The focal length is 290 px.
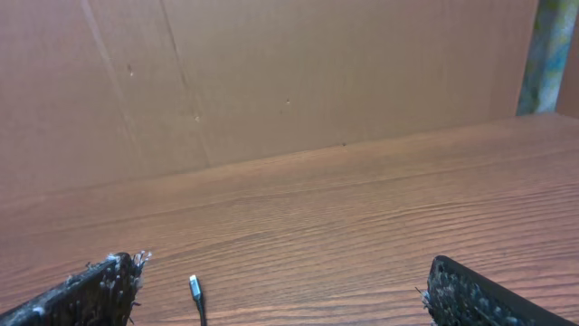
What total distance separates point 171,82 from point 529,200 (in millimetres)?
615

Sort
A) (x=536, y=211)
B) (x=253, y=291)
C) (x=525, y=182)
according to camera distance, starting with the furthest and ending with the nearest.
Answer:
(x=525, y=182)
(x=536, y=211)
(x=253, y=291)

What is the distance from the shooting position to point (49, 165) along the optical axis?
643 millimetres

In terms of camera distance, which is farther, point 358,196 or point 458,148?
point 458,148

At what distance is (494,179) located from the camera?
0.430 m

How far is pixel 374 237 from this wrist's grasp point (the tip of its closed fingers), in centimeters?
29.8

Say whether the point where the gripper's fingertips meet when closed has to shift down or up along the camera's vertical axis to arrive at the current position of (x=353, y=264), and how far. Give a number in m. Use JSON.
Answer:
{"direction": "down", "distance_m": 0.082}

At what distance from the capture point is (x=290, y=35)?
1.801 ft

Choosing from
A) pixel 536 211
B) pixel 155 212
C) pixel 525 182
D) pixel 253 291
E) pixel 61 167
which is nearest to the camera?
pixel 253 291

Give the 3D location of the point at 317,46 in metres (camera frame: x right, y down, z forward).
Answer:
(0.057, -0.218, 0.557)

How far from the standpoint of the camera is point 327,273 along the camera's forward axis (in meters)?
0.326

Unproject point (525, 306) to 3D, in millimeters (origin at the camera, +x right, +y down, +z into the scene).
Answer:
(52, 31, 63)

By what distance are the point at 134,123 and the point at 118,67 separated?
0.113m

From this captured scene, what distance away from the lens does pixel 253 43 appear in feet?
1.812

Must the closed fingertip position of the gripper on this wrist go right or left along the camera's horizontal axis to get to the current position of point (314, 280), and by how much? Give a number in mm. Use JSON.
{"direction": "right", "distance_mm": 30}

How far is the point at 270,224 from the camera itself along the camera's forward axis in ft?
1.398

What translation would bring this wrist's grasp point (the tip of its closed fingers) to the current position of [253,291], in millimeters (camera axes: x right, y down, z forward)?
(-36, 108, 227)

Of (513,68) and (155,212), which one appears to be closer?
(155,212)

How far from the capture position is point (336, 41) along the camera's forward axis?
0.554 metres

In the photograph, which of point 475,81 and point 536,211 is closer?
point 536,211

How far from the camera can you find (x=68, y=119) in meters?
0.603

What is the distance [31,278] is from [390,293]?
0.474 m

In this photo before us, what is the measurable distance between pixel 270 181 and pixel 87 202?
1.257 feet

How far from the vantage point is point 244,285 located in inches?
13.03

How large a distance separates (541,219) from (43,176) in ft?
2.968

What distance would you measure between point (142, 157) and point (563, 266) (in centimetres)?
69.5

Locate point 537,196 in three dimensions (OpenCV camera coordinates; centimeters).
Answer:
(32.8, 4.6, 38.0)
